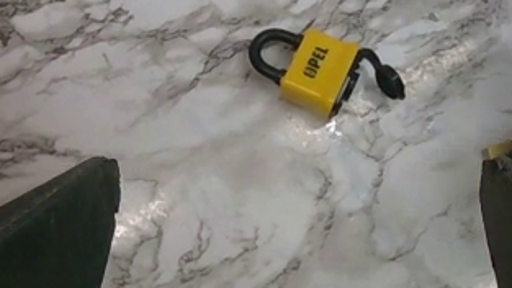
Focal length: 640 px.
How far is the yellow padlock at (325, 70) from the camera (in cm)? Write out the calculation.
Physical size ≈ 4.7 cm
Opposite edges: (308, 110), (340, 40)
Apparent size = sqrt((340 - 308)^2 + (110 - 40)^2) = 77 px
Depth = focal length * physical size / apparent size = 640 * 4.7 / 77 = 39.1 cm
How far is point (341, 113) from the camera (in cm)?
40.5
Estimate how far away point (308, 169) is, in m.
0.393
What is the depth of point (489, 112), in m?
0.424
